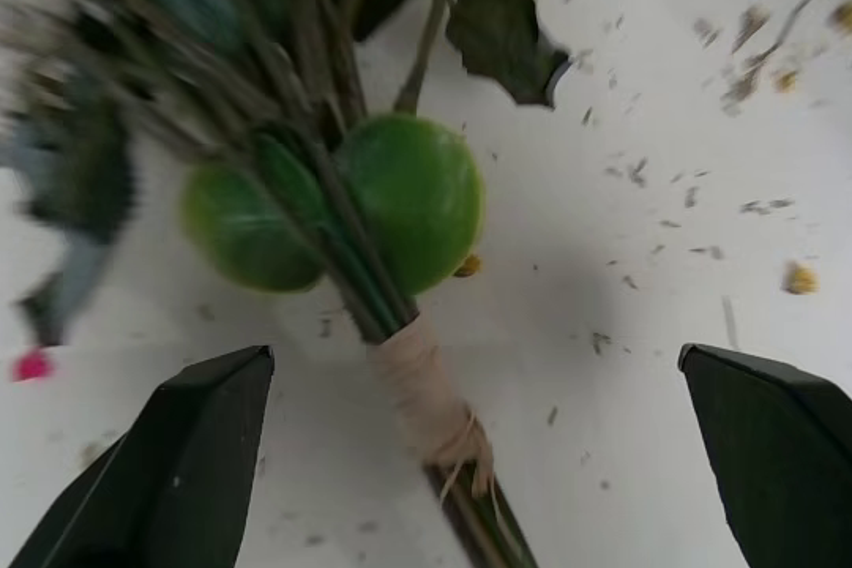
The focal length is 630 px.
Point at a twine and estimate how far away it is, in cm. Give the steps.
Pixel: (429, 399)
Endpoints: (421, 459), (483, 428)
Span in pixels = sqrt((483 - 421)**2 + (459 - 428)**2) = 69 px
Actual span ~ 1.3 cm
Distance from the camera = focal length * actual span / span in pixels = 630 * 1.3 / 69 = 11.9 cm
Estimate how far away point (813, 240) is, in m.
0.141
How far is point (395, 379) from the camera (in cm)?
11.0
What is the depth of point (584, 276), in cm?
13.4
